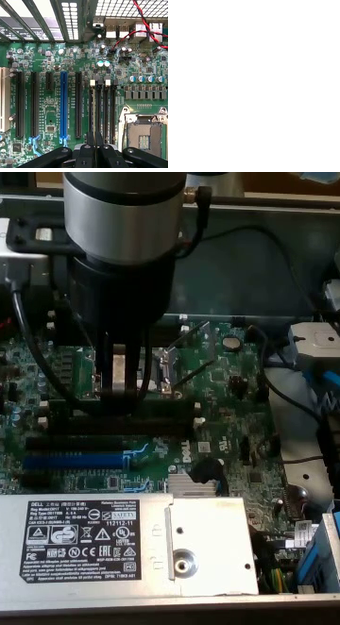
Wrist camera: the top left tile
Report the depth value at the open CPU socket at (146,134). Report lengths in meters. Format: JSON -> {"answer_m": 0.199}
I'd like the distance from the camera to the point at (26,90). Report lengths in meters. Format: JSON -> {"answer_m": 0.198}
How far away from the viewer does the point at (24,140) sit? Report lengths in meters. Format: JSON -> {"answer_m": 0.196}
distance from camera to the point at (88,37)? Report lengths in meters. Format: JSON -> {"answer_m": 0.200}
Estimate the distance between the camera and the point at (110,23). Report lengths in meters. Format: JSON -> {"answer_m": 0.179}
